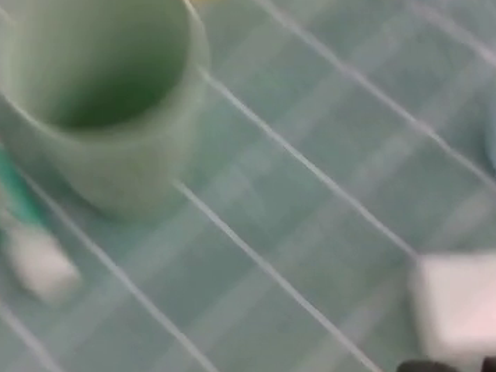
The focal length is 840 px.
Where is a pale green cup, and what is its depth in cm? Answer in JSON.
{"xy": [99, 63], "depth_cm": 36.7}
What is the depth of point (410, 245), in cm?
37.1
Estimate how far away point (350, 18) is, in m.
0.43
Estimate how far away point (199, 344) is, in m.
0.36
